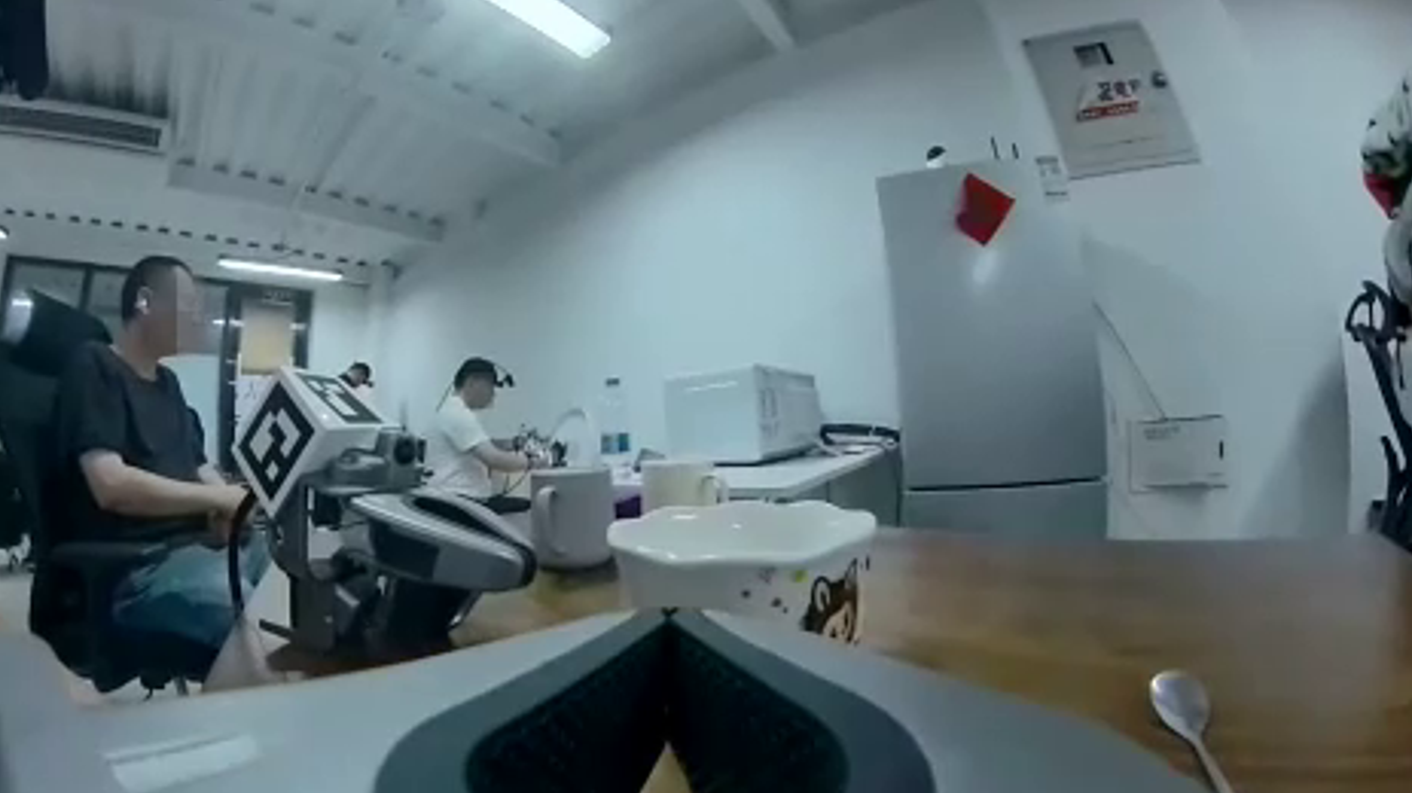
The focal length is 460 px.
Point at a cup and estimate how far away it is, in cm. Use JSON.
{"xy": [757, 559], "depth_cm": 13.2}
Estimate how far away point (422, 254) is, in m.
3.87
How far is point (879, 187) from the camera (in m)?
1.15
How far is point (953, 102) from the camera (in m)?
1.48
